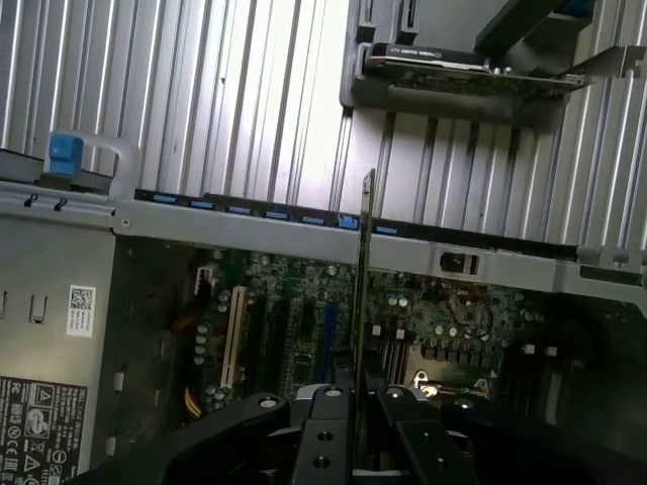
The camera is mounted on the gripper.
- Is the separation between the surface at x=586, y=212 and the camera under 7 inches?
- no
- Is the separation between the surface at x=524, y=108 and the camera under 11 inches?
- no
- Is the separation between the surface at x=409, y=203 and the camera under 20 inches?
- yes
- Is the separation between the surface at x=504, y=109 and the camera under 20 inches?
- yes
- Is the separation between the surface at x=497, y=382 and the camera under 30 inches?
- yes
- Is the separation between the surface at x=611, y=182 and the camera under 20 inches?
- yes
